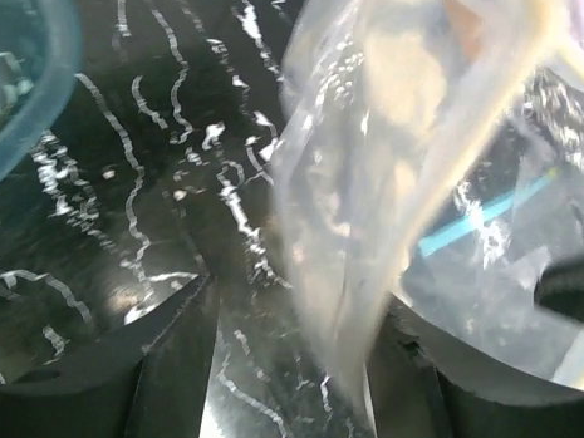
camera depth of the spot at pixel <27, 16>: 322 millimeters
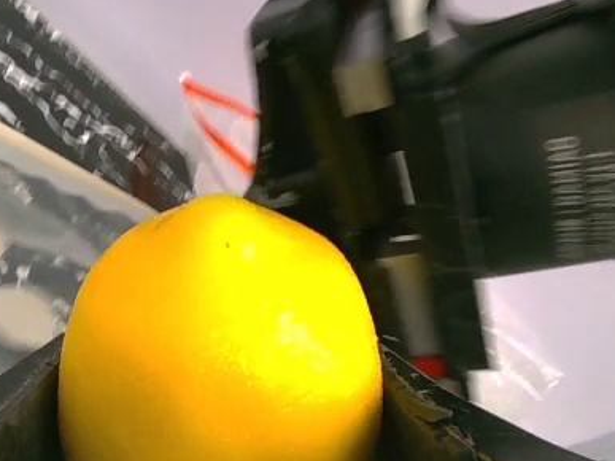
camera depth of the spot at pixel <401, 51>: 114 millimeters
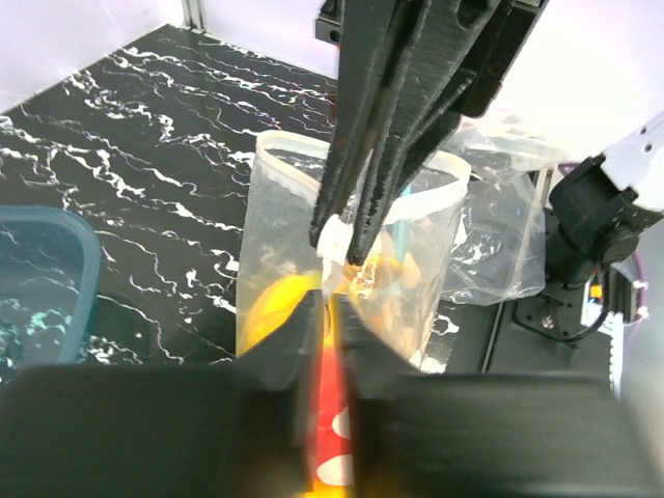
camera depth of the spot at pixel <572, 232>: 405 millimeters
